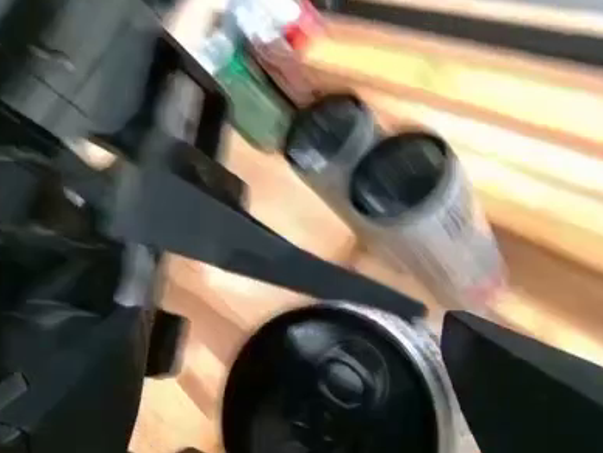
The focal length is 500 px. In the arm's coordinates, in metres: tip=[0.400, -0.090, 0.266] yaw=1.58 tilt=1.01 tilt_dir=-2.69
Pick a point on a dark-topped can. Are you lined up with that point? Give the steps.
Dark-topped can: at (335, 414)
Where the gripper would land if lowered vertically: (345, 347)
Offset right in the image ≈ -0.006 m
Offset up in the image ≈ -0.015 m
Image right, in the arm's axes = (cos(yaw), sin(yaw)) = (cos(1.58), sin(1.58)) = (-0.009, 1.000)
Image up, in the arm's axes = (-sin(yaw), cos(yaw)) = (-1.000, -0.009)
Move = offset right · image right + offset up · image up = -0.006 · (-0.009, 1.000) + (-0.015) · (-1.000, -0.009) = (0.015, -0.006) m
New position = tip + move = (0.400, -0.090) + (0.015, -0.006) = (0.415, -0.096) m
Length of the move = √(0.015² + (-0.006)²) = 0.016 m
Lined up (within 0.02 m)? 0.016 < 0.02, so yes
